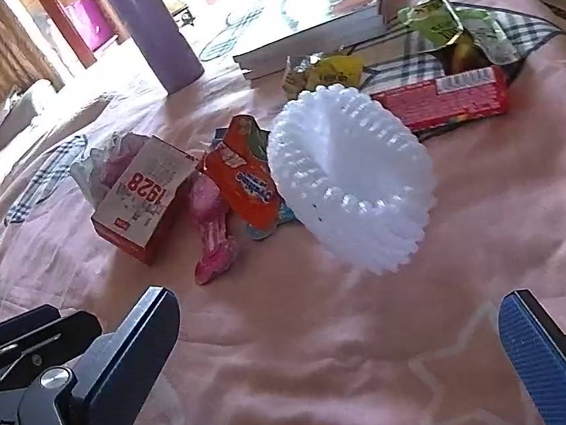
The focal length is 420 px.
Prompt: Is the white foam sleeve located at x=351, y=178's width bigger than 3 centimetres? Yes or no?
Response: yes

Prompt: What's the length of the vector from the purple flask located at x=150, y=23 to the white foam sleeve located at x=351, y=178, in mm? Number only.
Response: 440

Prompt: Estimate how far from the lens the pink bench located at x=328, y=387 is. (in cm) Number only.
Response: 15.5

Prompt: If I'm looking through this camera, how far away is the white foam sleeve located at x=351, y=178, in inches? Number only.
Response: 6.2

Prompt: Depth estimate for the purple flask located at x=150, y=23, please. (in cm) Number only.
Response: 46.8

